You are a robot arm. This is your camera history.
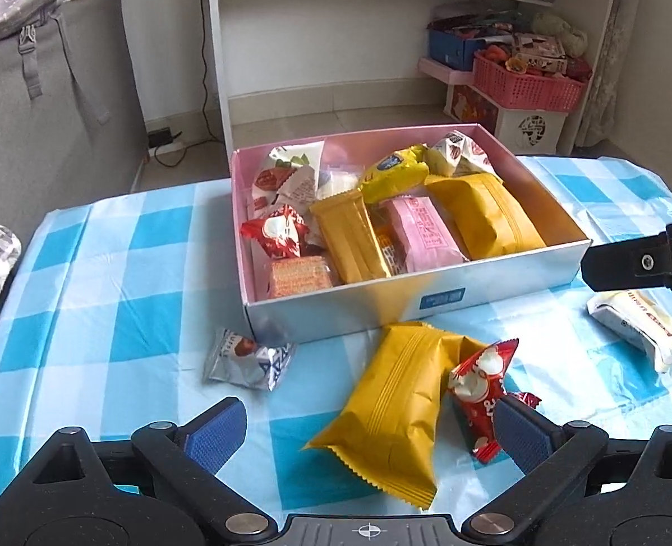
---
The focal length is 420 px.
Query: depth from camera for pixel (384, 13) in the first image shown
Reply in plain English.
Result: The z-distance from the camera to pixel (384, 13) in the first image shown is 1087 millimeters.
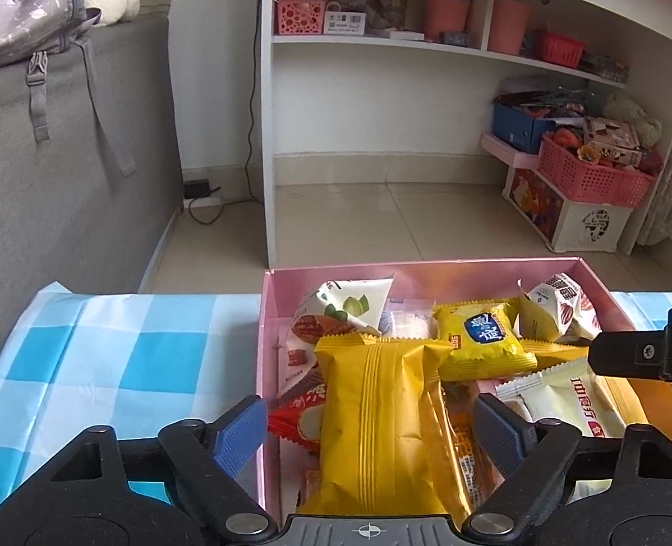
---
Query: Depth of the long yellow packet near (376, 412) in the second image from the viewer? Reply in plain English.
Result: Seen from the camera, the long yellow packet near (376, 412) in the second image lies at a depth of 162 millimeters.
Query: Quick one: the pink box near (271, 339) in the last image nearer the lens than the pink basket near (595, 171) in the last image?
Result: yes
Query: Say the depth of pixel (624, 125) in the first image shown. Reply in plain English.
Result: From the lens, pixel (624, 125) in the first image shown is about 950 millimeters away.
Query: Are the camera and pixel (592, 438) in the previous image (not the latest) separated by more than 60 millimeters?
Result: yes
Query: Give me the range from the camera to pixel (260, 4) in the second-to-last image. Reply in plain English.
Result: The range from the camera to pixel (260, 4) in the second-to-last image is 982 millimeters.
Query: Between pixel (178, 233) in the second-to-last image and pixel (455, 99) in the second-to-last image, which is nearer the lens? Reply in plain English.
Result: Comparing pixel (455, 99) in the second-to-last image with pixel (178, 233) in the second-to-last image, the nearer to the camera is pixel (178, 233) in the second-to-last image.
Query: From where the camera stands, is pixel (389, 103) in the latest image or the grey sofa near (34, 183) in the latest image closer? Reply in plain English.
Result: Depth-wise, of pixel (389, 103) in the latest image and the grey sofa near (34, 183) in the latest image, the nearer is the grey sofa near (34, 183) in the latest image.
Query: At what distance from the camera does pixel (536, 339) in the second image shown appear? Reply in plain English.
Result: The camera is separated from pixel (536, 339) in the second image shown by 244 millimeters.
